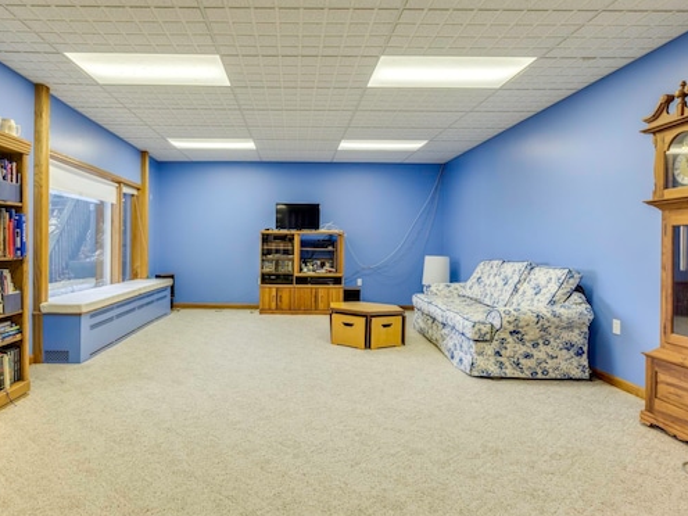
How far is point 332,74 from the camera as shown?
3.76 meters

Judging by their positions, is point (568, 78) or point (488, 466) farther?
point (568, 78)

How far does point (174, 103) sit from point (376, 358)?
137 inches

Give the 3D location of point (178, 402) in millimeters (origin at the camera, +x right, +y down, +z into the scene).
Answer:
(-1250, 1087, 3147)

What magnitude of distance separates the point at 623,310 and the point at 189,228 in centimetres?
648

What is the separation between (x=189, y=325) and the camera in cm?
613

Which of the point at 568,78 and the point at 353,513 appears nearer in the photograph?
the point at 353,513

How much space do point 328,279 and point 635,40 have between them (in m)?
5.17

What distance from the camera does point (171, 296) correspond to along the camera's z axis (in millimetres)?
7361

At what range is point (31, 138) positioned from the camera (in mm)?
3856

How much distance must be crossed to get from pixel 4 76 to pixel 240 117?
2.31 m

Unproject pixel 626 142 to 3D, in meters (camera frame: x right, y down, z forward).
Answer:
(2.33, -0.97, 3.80)

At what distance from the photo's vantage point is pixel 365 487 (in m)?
2.15

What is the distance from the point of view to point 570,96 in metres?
4.50

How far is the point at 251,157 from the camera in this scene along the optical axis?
24.1 ft

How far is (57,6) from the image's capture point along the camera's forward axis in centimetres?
256

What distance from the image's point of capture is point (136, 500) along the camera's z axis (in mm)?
1931

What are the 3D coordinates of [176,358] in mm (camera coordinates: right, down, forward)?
(-1750, 1048, 4360)

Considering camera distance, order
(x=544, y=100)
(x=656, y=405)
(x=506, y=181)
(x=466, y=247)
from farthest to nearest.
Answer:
(x=466, y=247), (x=506, y=181), (x=544, y=100), (x=656, y=405)

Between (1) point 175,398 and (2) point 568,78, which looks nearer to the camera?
(1) point 175,398

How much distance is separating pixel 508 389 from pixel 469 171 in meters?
4.10

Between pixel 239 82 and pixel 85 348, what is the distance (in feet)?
10.0

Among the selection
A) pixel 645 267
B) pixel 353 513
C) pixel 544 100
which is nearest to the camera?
pixel 353 513
